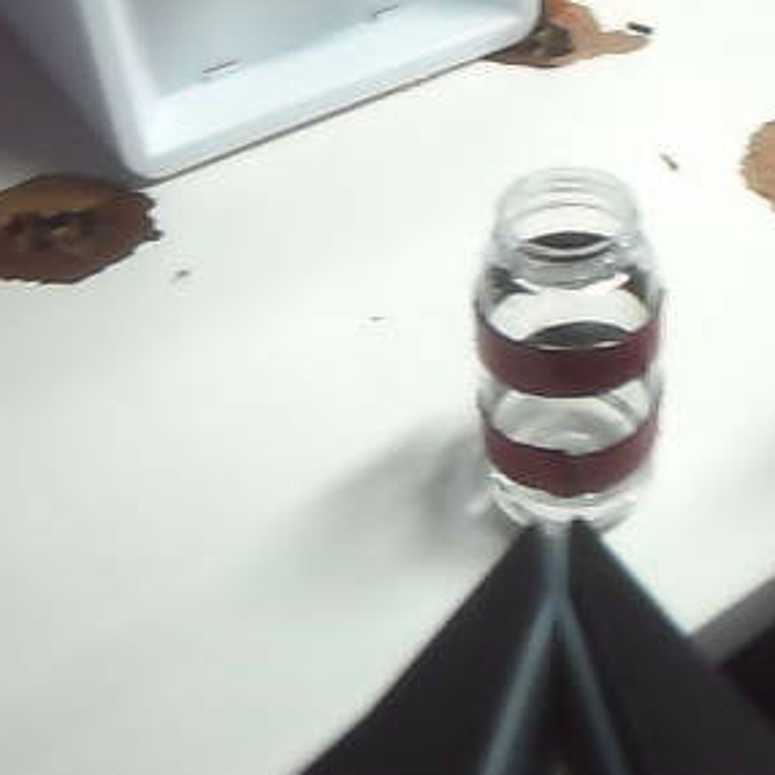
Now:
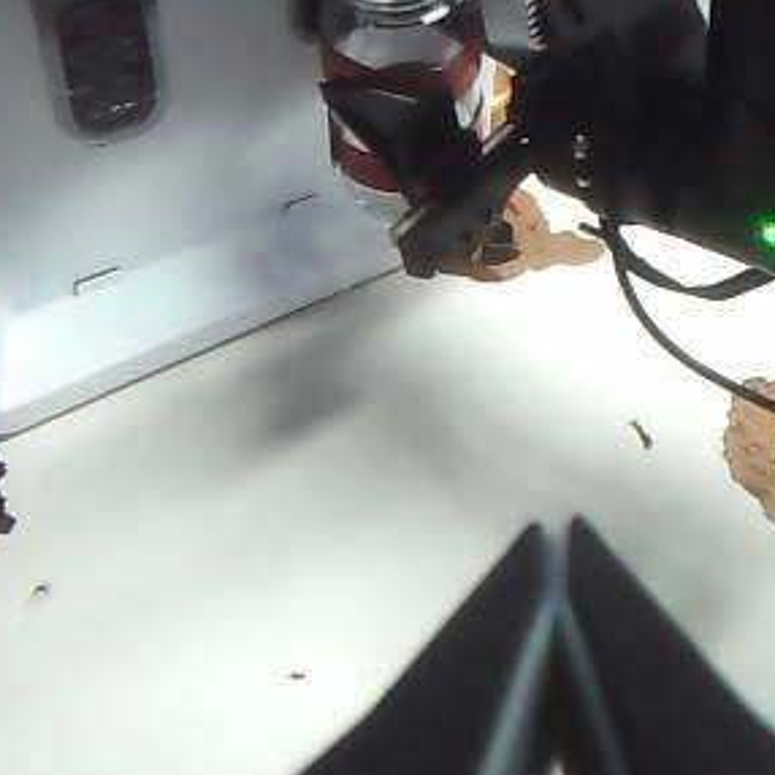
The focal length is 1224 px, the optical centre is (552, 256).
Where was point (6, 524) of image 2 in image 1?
[156, 235]
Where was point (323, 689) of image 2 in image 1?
[397, 328]
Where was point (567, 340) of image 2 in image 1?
[612, 103]
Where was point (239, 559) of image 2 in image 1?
[334, 251]
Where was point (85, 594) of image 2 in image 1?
[215, 275]
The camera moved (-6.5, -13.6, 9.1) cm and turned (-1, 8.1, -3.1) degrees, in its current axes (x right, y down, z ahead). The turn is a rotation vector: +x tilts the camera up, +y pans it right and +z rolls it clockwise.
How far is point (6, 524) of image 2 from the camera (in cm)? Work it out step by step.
In image 1: (156, 235)
Lens distortion: small
Corrected for the turn = (156, 235) rotated by (1, -8.1, 3.1) degrees = (-43, 184)
Shift in y = 184 - 524 = -340 px
Pixels from centre = 184 - 256 = -72 px
Depth = (focal length × move down - pixels from centre × move ahead) / shift = (1224 × (-13.6) - (-72) × 9.1) / (-340) = (-16646.4 - (-655.2)) / (-340) = -15991.2 / (-340) = 47.0 cm
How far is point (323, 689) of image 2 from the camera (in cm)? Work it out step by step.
In image 1: (397, 328)
Lens distortion: small
Corrected for the turn = (397, 328) rotated by (1, -8.1, 3.1) degrees = (214, 295)
Shift in y = 295 - 689 = -394 px
Pixels from centre = 295 - 256 = 39 px
Depth = (focal length × move down - pixels from centre × move ahead) / shift = (1224 × (-13.6) - 39 × 9.1) / (-394) = (-16646.4 - 354.9) / (-394) = -17001.3 / (-394) = 43.2 cm
